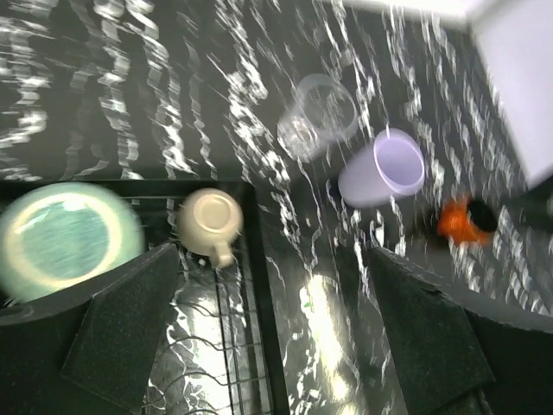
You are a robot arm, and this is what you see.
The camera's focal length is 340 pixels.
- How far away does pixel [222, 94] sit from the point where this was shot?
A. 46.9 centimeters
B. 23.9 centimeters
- A
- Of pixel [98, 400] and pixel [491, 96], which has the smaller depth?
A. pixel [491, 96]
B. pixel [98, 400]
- B
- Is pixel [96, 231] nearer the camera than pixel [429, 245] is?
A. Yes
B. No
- A
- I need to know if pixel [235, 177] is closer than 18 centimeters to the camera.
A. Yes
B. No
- B
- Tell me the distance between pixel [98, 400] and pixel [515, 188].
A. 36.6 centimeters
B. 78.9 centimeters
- B
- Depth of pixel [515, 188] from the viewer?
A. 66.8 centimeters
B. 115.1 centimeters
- A
